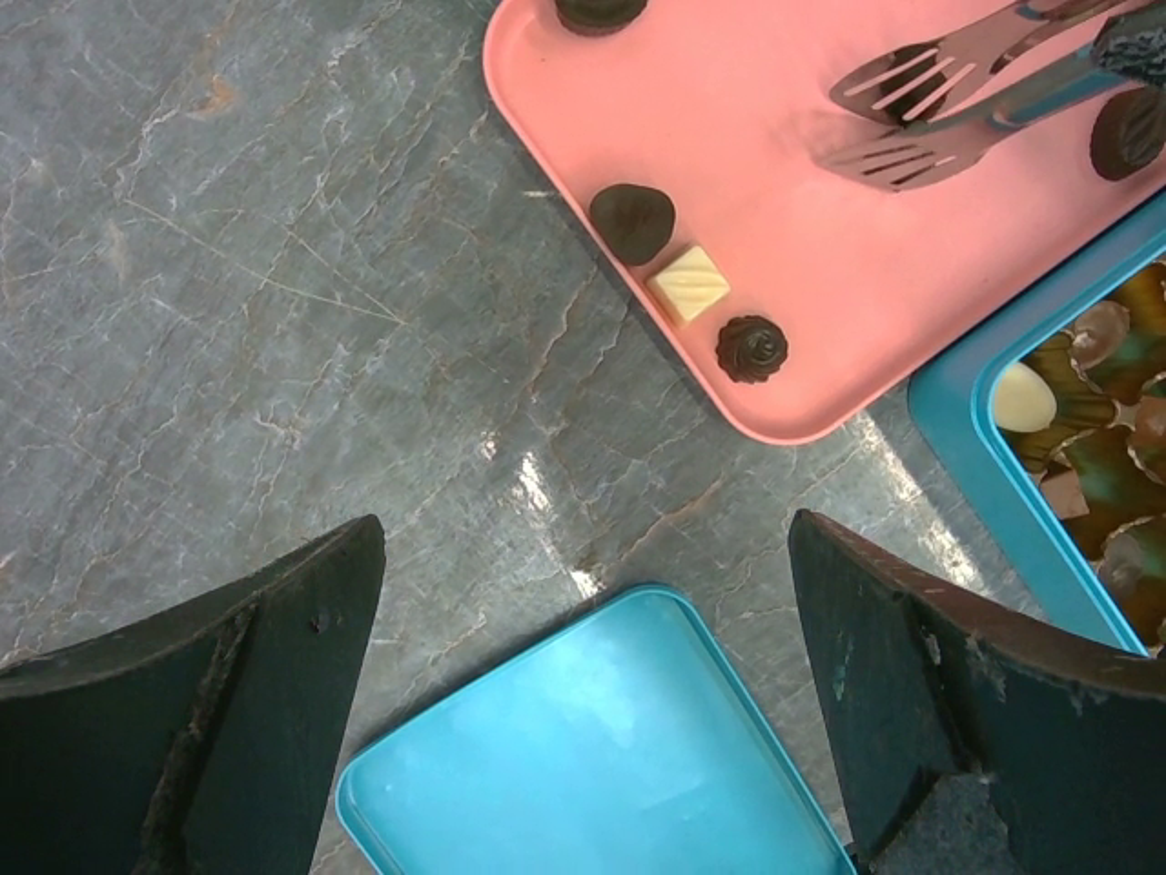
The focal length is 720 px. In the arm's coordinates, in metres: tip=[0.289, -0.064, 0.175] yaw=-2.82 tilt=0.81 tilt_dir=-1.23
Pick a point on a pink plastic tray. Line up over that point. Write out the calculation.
Pink plastic tray: at (702, 104)
Going straight down, the gripper lands at: (596, 455)
Gap right in the image ≈ 0.044 m
Gap up in the image ≈ 0.148 m
Image right, in the arm's axes = (cos(yaw), sin(yaw)) = (cos(-2.82), sin(-2.82)) = (-0.949, -0.316)
Image up, in the arm's axes = (-sin(yaw), cos(yaw)) = (0.316, -0.949)
Move = gap right × image right + gap up × image up = 0.044 × (-0.949, -0.316) + 0.148 × (0.316, -0.949) = (0.005, -0.154) m
Goal = tip + move = (0.289, -0.064) + (0.005, -0.154) = (0.294, -0.218) m
Length of the move = √(0.005² + (-0.154)²) = 0.154 m
Lined up before the move (within 0.02 m)? 0.154 ≥ 0.02, so no
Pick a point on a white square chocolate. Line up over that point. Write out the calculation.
White square chocolate: at (689, 283)
Going straight down, the gripper lands at: (596, 455)
Gap right in the image ≈ 0.038 m
Gap up in the image ≈ 0.072 m
Image right, in the arm's axes = (cos(yaw), sin(yaw)) = (cos(-2.82), sin(-2.82)) = (-0.949, -0.316)
Image up, in the arm's axes = (-sin(yaw), cos(yaw)) = (0.316, -0.949)
Move = gap right × image right + gap up × image up = 0.038 × (-0.949, -0.316) + 0.072 × (0.316, -0.949) = (-0.013, -0.080) m
Goal = tip + move = (0.289, -0.064) + (-0.013, -0.080) = (0.276, -0.144) m
Length of the move = √((-0.013)² + (-0.080)²) = 0.081 m
Lined up before the move (within 0.02 m)? 0.081 ≥ 0.02, so no
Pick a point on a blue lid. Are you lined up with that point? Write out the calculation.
Blue lid: at (613, 751)
Going straight down, the gripper lands at: (596, 455)
Gap right in the image ≈ 0.007 m
Gap up in the image ≈ -0.137 m
Image right, in the arm's axes = (cos(yaw), sin(yaw)) = (cos(-2.82), sin(-2.82)) = (-0.949, -0.316)
Image up, in the arm's axes = (-sin(yaw), cos(yaw)) = (0.316, -0.949)
Move = gap right × image right + gap up × image up = 0.007 × (-0.949, -0.316) + (-0.137) × (0.316, -0.949) = (-0.050, 0.128) m
Goal = tip + move = (0.289, -0.064) + (-0.050, 0.128) = (0.239, 0.064) m
Length of the move = √((-0.050)² + 0.128²) = 0.137 m
Lined up (within 0.02 m)? 0.137 ≥ 0.02, so no
